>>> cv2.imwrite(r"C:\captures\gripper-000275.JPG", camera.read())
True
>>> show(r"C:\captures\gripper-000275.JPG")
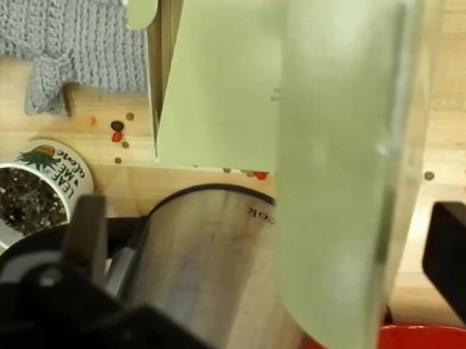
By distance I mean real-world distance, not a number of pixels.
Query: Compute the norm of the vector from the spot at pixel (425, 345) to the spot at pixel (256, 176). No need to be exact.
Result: roughly 7 inches
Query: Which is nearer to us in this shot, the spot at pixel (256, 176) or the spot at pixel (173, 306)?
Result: the spot at pixel (173, 306)
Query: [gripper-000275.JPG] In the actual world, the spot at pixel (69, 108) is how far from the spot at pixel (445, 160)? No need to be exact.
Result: roughly 11 inches
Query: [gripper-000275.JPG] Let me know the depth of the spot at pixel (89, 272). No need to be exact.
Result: roughly 5 inches
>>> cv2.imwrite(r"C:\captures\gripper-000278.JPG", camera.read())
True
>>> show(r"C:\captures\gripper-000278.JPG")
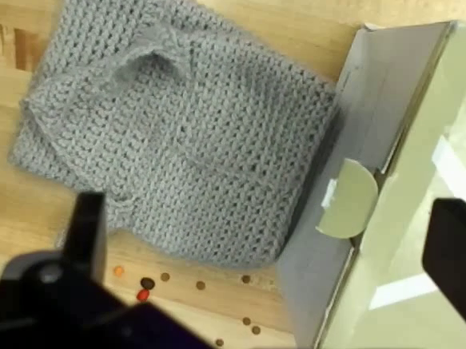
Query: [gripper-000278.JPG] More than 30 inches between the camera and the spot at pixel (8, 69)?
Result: no
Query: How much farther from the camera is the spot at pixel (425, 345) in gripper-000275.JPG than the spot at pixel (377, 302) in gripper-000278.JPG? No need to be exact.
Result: 8 inches
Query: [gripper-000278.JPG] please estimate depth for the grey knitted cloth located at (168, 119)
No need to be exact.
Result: roughly 14 inches
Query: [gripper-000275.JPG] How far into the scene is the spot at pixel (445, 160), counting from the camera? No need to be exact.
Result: roughly 16 inches
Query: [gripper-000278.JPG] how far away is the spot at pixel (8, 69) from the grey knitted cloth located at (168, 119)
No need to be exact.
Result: roughly 5 inches
